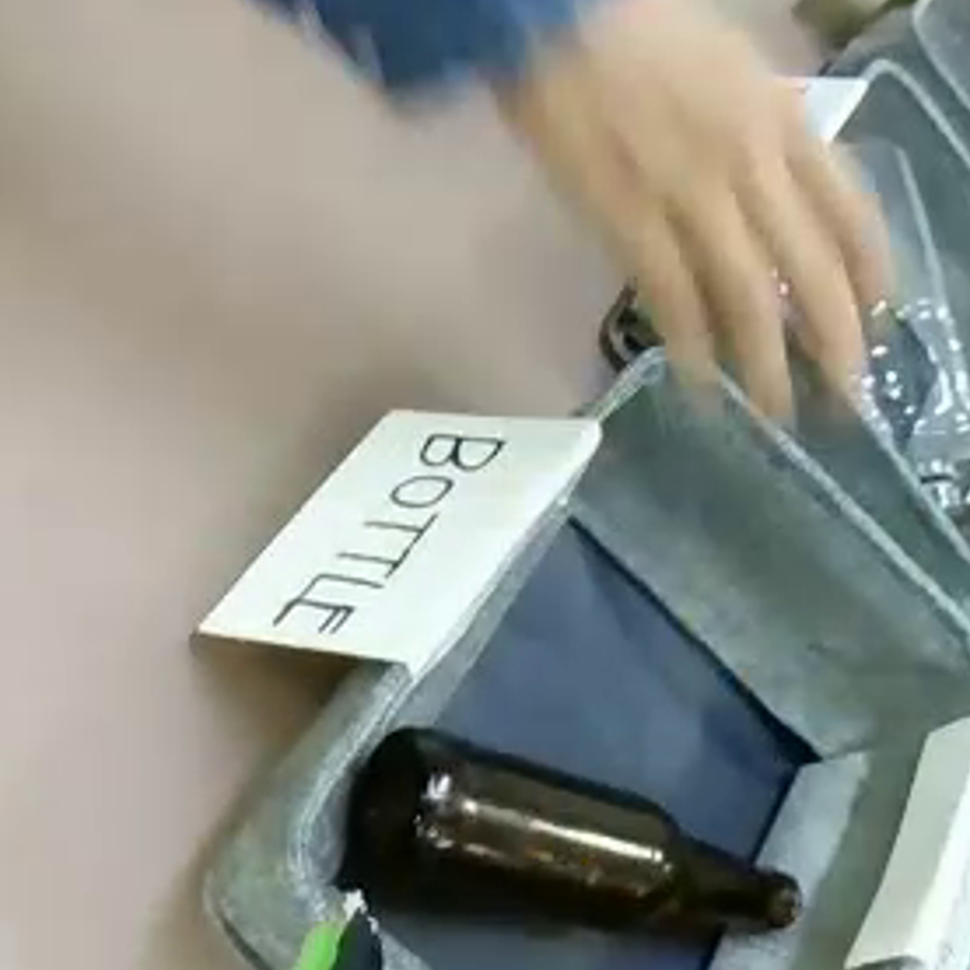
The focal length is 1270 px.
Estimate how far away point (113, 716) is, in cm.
39.8
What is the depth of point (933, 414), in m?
0.769
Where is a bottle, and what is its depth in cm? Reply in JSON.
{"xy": [463, 824], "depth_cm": 41.3}
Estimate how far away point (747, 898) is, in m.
0.510
